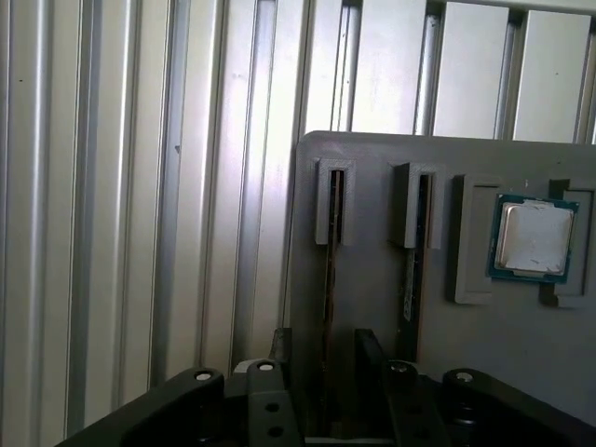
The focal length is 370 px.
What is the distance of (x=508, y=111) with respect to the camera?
17.4 centimetres

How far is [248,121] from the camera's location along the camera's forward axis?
0.172 m

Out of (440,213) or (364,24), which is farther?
(364,24)

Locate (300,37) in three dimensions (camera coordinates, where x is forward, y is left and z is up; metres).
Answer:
(0.170, -0.001, 0.088)

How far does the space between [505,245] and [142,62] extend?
0.602 feet

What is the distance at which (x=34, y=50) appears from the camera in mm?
168

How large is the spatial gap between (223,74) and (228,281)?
97 mm

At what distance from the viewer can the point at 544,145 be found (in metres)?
0.168

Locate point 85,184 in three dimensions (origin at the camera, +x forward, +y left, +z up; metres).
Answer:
(0.172, 0.101, 0.020)

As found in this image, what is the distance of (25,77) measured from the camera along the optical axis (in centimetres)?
16.9

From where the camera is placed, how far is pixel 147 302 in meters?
0.177

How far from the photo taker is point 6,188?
17.2 cm

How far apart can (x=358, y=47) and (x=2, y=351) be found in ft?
0.738

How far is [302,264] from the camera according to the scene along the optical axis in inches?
6.72

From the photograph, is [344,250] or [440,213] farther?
[344,250]

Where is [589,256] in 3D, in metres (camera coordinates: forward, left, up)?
(0.162, -0.130, -0.013)

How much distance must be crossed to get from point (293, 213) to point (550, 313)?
0.432ft

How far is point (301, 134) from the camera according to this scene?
0.567 feet

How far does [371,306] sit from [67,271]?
14.6 cm

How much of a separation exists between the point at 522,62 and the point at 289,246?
0.141 metres
